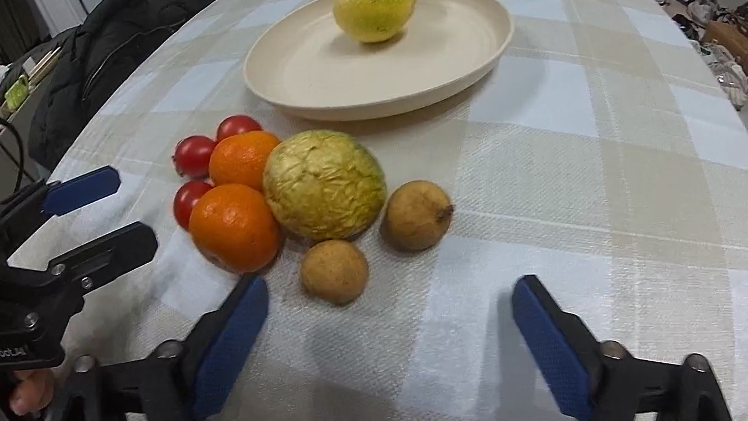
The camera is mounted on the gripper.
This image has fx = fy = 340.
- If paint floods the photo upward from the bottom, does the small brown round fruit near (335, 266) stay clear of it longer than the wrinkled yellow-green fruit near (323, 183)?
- No.
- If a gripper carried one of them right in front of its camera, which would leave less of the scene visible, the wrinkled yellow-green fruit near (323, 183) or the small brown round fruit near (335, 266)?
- The wrinkled yellow-green fruit.
